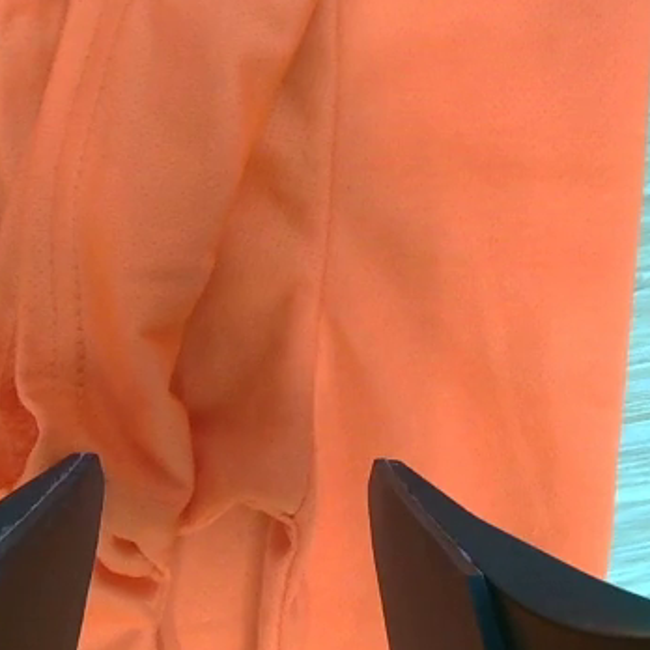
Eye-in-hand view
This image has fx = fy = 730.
<question>Euclidean distance, fingertips → the orange cloth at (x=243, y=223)? (in inches)</question>
<answer>2.7</answer>
